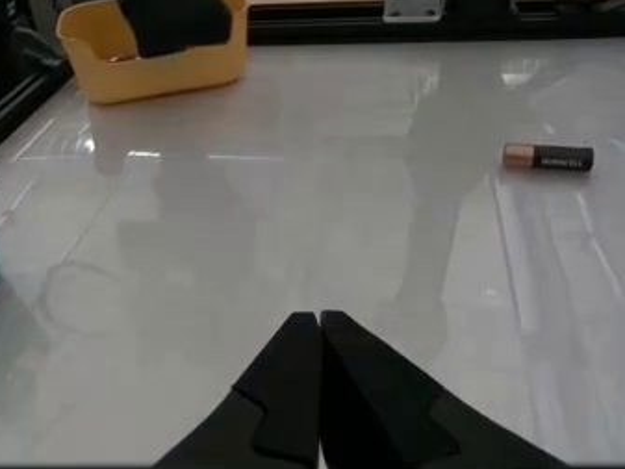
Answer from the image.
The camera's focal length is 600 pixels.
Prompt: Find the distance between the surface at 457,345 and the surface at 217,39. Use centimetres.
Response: Approx. 26.2 centimetres.

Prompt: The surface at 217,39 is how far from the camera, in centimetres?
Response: Approx. 40.8 centimetres.

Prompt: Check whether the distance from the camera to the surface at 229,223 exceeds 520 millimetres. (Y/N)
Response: N.

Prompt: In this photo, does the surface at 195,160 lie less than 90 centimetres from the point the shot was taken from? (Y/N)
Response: Y.

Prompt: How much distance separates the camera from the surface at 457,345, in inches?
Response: Approx. 10.6 inches.

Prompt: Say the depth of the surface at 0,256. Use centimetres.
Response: Approx. 33.1 centimetres.

